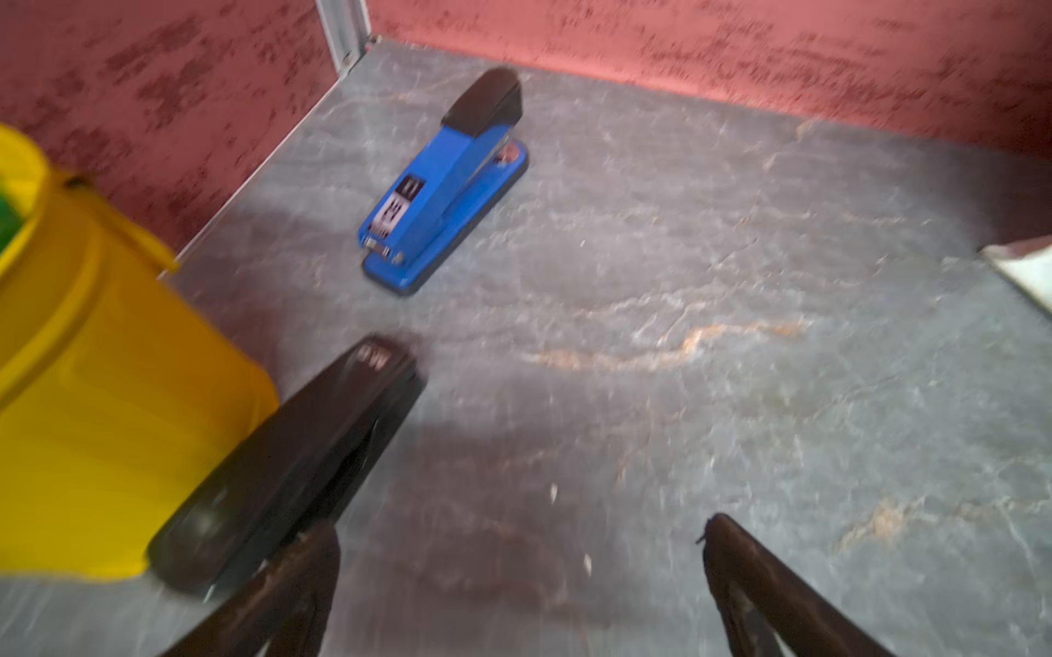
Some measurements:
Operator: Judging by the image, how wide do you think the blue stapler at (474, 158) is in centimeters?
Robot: 5.5cm
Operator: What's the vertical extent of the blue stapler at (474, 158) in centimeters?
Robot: 5.8cm
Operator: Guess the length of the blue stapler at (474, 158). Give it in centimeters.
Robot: 14.7cm
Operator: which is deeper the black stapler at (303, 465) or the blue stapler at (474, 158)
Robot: The blue stapler
